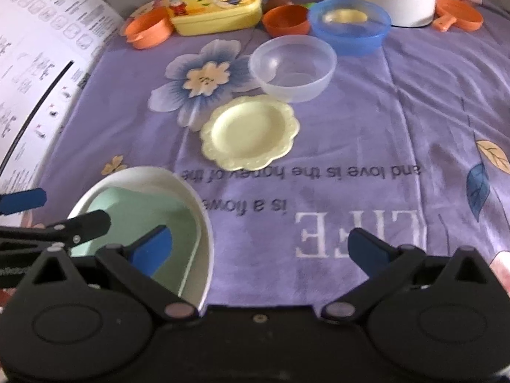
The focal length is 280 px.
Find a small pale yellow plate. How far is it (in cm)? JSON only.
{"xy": [249, 132], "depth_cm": 28.3}
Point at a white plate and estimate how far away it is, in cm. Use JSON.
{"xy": [141, 178], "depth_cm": 25.9}
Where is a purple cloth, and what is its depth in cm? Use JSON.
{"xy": [387, 155], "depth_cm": 23.7}
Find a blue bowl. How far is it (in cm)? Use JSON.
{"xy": [350, 38], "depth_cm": 27.4}
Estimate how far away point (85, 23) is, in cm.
48.3
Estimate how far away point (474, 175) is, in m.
0.20
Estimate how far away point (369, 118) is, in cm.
26.3
